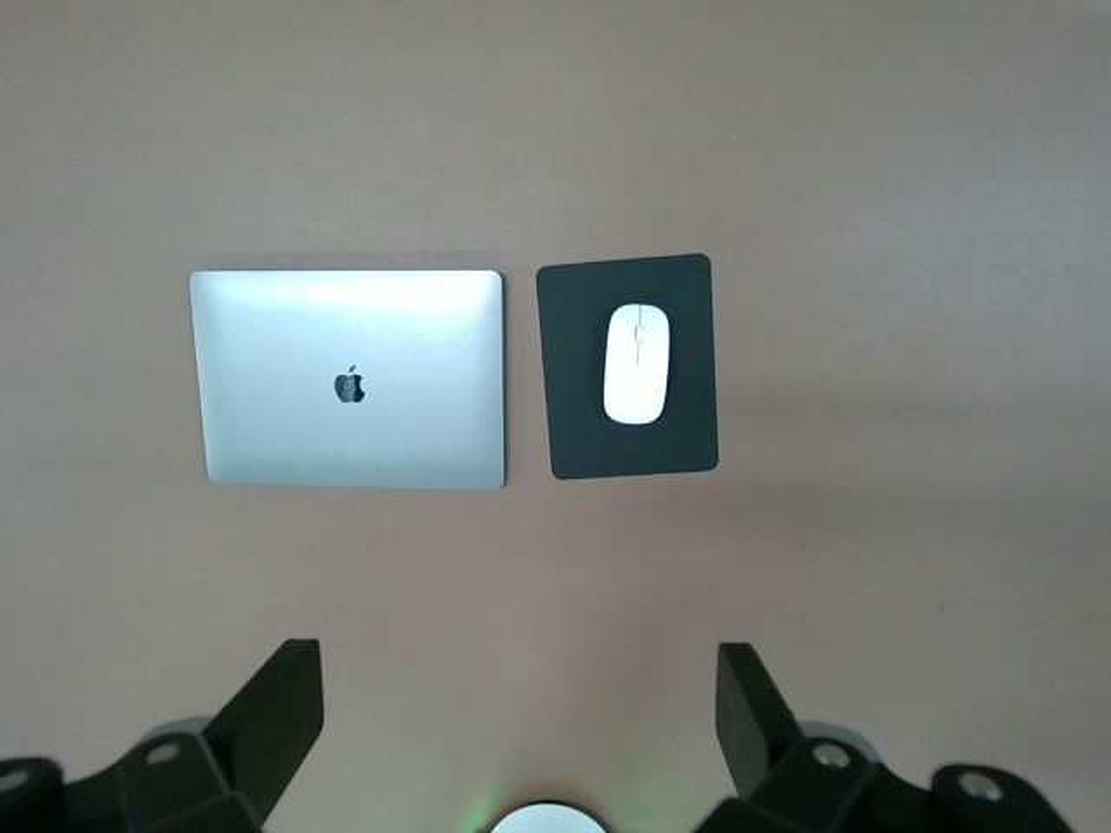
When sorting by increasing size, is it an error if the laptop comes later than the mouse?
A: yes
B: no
B
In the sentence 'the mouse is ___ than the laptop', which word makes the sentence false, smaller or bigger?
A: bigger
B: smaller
A
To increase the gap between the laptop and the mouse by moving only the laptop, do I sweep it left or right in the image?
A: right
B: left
B
